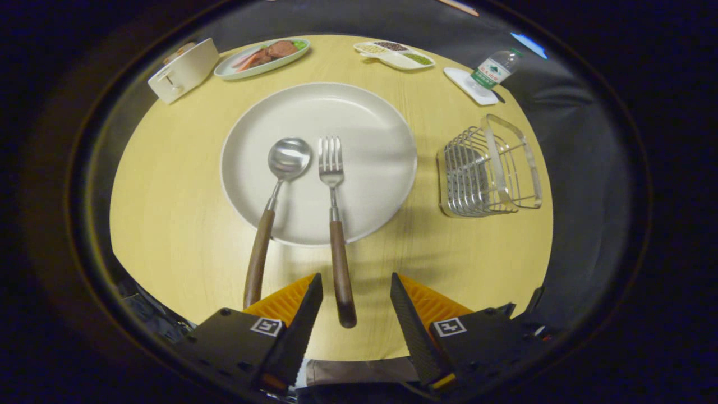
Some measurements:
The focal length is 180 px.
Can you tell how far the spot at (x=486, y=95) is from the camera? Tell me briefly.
Around 287 mm.
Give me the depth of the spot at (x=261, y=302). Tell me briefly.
That's 89 mm.
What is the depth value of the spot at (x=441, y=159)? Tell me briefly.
203 mm or so.
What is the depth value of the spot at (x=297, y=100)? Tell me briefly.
It's roughly 179 mm from the lens.
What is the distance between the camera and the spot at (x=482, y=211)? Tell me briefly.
Maybe 164 mm.
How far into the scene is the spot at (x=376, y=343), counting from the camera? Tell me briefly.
Roughly 152 mm from the viewpoint.
